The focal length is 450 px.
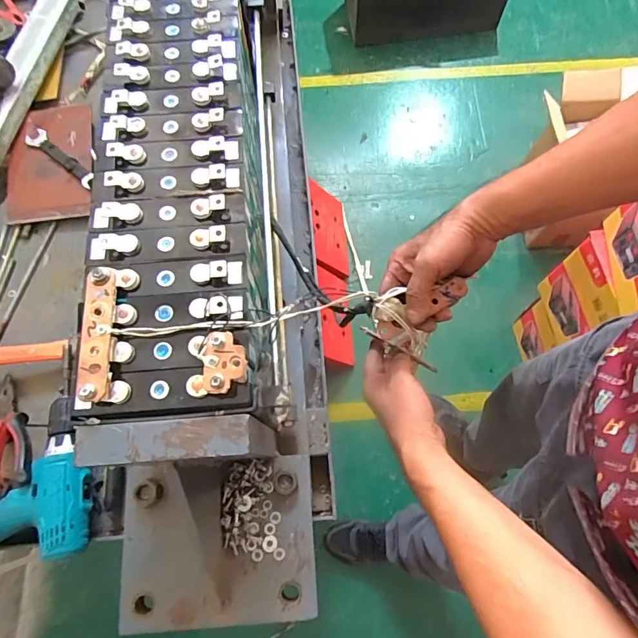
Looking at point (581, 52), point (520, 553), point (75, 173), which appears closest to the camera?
point (520, 553)

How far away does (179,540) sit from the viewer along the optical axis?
47.7cm

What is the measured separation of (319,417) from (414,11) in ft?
5.350

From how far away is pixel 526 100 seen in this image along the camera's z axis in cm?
165.2

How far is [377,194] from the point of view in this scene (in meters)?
1.535

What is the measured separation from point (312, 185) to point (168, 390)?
3.794 ft

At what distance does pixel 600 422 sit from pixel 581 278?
2.463 ft

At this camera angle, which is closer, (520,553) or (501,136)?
(520,553)

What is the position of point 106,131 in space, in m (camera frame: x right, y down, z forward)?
(-0.198, -0.175, 0.419)

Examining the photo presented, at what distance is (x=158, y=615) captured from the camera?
1.492 ft

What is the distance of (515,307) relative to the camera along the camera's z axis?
4.837ft

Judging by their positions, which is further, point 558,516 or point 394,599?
point 394,599

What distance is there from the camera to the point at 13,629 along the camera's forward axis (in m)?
1.138

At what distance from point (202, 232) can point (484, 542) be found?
0.331m

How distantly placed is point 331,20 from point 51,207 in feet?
4.910

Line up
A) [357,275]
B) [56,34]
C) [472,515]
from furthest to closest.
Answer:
1. [357,275]
2. [56,34]
3. [472,515]

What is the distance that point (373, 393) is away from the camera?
1.613ft

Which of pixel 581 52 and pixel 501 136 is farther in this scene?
pixel 581 52

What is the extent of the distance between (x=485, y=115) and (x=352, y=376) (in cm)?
110.2

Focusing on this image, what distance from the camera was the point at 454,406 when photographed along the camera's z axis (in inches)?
50.37

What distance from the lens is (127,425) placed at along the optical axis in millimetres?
334

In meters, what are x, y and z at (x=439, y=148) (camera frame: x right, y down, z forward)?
(0.434, -0.612, 1.615)

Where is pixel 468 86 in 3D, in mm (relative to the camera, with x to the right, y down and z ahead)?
(563, -873, 1688)
